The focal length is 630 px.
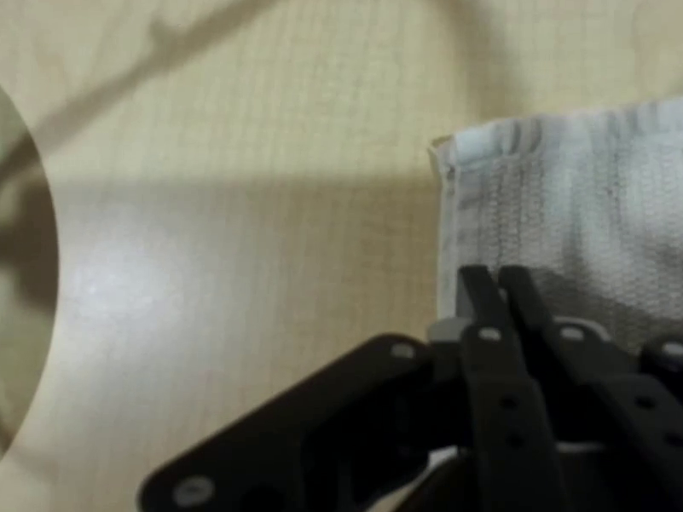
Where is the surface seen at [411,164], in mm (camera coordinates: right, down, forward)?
(22, -28, 190)

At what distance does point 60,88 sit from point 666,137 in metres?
0.199

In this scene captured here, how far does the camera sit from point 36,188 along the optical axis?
226 mm

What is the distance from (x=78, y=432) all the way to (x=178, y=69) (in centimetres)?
12.6

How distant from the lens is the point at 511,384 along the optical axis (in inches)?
4.02

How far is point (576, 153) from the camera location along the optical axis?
175 mm

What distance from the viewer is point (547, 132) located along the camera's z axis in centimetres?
17.6

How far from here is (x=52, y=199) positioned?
22.4cm

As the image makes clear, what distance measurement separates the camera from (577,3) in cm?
17.9

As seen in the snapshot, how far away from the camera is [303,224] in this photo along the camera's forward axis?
0.199m

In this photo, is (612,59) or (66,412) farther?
(66,412)

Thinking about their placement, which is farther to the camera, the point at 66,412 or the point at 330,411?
the point at 66,412

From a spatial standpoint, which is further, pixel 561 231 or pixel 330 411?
pixel 561 231

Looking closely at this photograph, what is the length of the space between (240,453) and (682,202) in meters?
0.136

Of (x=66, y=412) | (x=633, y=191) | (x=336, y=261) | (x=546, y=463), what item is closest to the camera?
(x=546, y=463)

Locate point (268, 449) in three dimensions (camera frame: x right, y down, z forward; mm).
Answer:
(-11, 29, 95)

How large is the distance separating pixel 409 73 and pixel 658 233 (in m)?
0.087

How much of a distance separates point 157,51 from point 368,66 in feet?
0.245

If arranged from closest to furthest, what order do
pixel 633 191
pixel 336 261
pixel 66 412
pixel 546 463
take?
pixel 546 463, pixel 633 191, pixel 336 261, pixel 66 412

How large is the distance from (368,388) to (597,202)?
9.9cm

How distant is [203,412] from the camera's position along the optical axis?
8.03 inches

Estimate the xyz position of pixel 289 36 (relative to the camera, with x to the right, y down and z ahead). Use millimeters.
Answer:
(-17, -72, 204)

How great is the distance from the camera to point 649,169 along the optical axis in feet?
0.553
